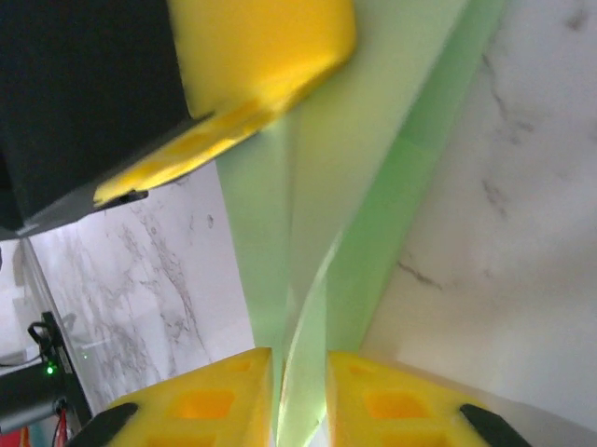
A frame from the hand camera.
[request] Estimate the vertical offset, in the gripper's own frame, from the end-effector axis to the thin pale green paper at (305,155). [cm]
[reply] Up by 4.8 cm
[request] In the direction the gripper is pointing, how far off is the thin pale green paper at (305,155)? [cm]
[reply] Approximately 2.5 cm
